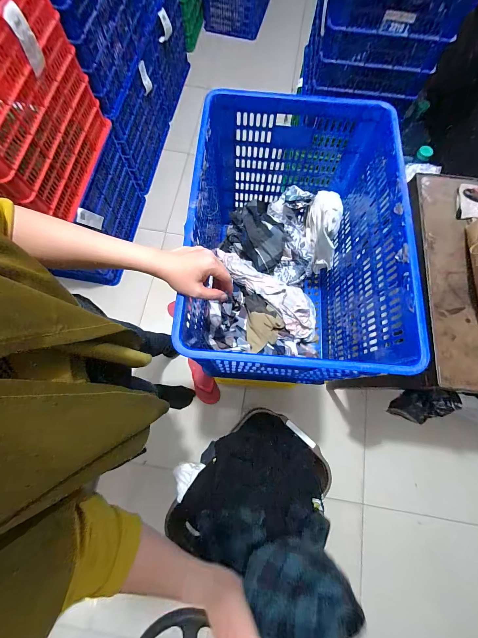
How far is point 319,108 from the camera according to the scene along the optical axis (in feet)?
1.95

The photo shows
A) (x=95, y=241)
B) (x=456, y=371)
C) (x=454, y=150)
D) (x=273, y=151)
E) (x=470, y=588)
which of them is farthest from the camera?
(x=470, y=588)

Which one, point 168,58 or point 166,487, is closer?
point 166,487

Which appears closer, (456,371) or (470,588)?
(456,371)

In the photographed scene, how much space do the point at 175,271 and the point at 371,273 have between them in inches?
17.42

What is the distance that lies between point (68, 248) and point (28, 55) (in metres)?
0.80

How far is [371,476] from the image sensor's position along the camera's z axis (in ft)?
4.14

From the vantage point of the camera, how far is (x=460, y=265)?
659mm

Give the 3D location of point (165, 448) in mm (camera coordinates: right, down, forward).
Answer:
(-342, 599, 1197)

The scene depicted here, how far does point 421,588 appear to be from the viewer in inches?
52.21

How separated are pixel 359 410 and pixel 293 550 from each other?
1022mm

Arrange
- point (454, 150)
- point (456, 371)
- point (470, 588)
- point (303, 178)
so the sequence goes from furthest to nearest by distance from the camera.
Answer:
point (470, 588) → point (454, 150) → point (303, 178) → point (456, 371)

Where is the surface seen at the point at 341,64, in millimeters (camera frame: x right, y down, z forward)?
(373, -926, 942)

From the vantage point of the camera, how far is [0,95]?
690 mm

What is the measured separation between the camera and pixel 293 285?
0.83 meters

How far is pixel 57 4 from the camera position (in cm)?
83.8

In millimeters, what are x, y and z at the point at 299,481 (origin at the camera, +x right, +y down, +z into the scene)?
(190, 510, 814)

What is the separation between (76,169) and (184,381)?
100.1 centimetres

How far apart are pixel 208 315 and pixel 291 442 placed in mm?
532

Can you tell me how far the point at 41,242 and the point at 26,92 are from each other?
767mm

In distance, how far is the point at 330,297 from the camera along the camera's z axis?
0.82m

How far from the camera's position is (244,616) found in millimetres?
365

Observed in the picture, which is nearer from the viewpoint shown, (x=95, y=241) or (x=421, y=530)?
(x=95, y=241)
